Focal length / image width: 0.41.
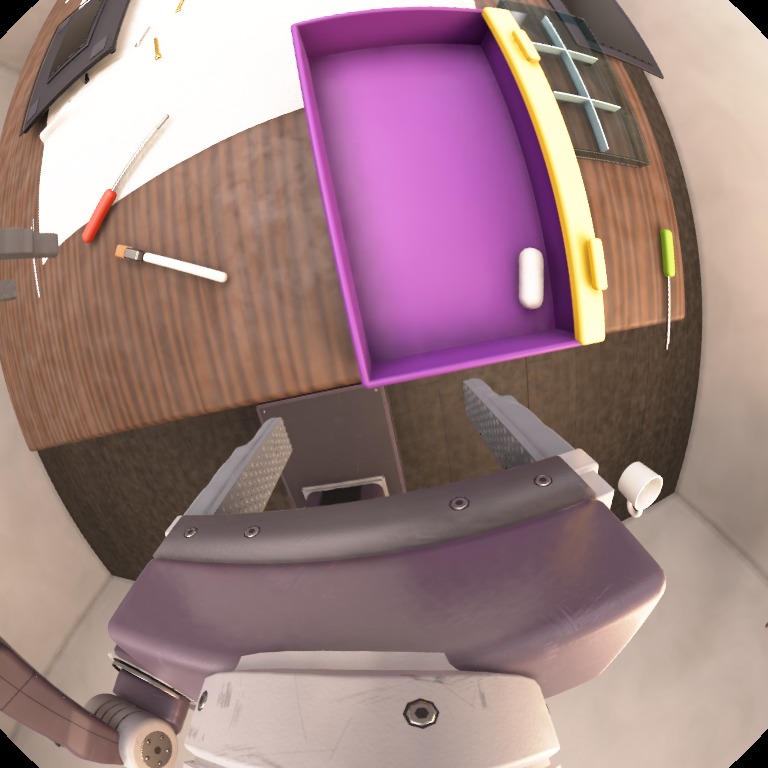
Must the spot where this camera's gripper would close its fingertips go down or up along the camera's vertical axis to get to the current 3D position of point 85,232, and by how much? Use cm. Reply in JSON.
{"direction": "up", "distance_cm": 24.4}

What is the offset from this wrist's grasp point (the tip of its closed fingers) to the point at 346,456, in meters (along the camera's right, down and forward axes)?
(-0.108, 0.201, 0.743)

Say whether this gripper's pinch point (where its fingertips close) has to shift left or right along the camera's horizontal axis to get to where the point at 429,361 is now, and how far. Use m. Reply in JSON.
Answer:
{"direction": "right", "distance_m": 0.050}

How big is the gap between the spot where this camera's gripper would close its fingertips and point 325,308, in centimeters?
19.6

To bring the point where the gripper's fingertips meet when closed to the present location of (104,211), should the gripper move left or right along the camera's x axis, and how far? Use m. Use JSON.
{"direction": "left", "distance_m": 0.397}

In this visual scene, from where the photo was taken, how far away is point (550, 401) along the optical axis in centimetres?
115.5

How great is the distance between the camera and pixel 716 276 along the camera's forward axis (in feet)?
2.86

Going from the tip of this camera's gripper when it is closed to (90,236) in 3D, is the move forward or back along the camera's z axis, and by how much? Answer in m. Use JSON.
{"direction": "forward", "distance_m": 0.090}

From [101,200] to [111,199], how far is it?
1.7 cm

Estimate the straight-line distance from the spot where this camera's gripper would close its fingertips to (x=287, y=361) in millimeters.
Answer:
207

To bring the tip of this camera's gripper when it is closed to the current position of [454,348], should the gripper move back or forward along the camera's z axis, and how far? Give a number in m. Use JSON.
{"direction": "forward", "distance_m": 0.148}

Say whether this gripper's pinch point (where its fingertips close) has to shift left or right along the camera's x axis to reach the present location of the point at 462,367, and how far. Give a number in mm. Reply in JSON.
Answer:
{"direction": "right", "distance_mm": 77}

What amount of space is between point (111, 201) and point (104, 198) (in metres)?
0.01

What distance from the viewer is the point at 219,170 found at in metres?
0.28

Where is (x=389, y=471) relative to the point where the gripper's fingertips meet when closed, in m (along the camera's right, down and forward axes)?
(0.023, 0.253, 0.761)

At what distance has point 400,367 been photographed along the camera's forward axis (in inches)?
11.79

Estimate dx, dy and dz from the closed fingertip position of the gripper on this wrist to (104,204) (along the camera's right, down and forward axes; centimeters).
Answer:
(-39.2, -27.6, 7.6)

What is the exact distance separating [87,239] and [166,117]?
21.0 centimetres

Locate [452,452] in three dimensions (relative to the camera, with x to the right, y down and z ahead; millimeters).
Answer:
(274, 274, 1206)

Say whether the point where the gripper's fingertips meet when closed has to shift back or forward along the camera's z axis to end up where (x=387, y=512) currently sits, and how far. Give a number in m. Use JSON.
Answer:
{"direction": "back", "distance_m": 0.118}
